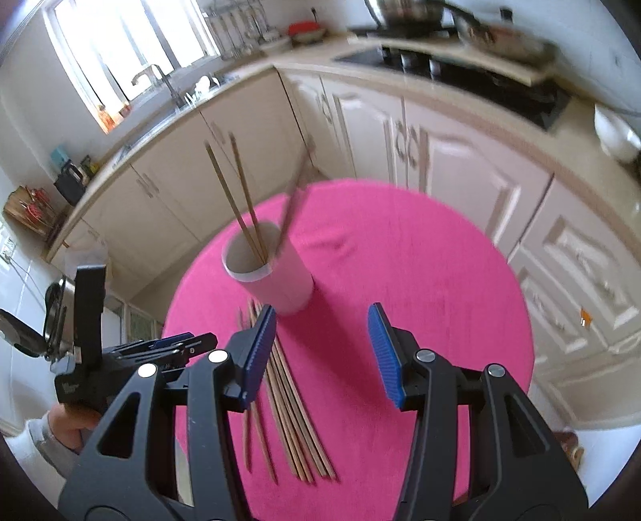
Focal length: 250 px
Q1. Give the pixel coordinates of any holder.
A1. <276, 276>

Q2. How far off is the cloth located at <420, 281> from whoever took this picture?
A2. Depth: 305 mm.

